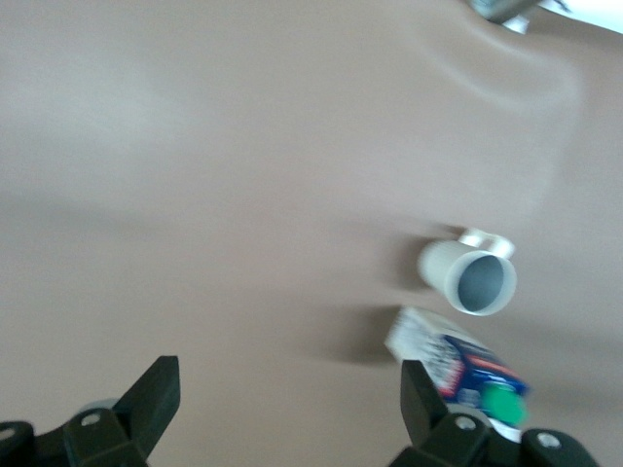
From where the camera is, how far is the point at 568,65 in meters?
0.531

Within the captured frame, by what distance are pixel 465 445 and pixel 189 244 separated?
1.522 ft

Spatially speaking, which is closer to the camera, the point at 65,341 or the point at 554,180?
the point at 65,341

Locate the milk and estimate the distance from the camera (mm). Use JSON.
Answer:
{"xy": [465, 369], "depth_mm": 394}

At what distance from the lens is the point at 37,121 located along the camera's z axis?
45.9 cm

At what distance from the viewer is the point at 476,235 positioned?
1.813 feet

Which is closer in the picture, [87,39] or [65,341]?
[87,39]

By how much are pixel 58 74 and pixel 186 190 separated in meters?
0.200

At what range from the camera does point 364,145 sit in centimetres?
51.5

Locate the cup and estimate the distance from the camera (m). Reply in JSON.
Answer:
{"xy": [471, 277], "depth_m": 0.539}

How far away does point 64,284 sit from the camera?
49.7 centimetres

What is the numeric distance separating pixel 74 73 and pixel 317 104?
301 mm

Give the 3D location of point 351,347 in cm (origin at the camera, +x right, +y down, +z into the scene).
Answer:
(5.6, 16.5, 56.5)

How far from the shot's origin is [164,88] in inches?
18.52

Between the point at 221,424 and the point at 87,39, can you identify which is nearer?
the point at 87,39

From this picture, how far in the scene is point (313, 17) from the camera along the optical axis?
0.478 metres

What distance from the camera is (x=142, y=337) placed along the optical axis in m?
0.522

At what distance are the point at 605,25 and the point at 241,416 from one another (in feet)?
2.499

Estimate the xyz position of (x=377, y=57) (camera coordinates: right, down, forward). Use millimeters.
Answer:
(83, -238, 497)
